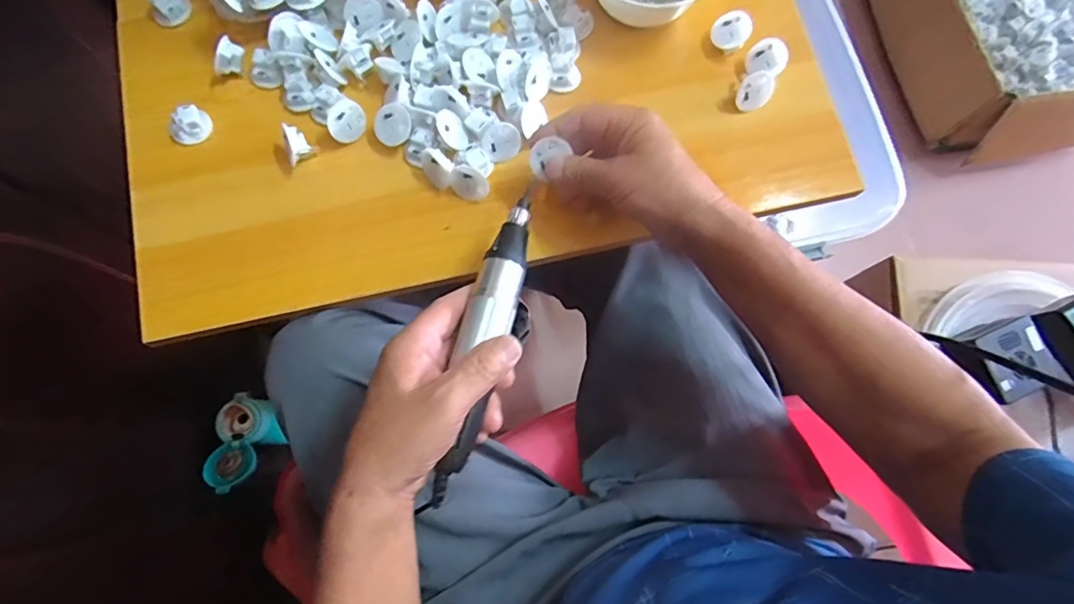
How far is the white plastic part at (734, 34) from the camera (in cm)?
46.1
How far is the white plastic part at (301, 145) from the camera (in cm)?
42.6
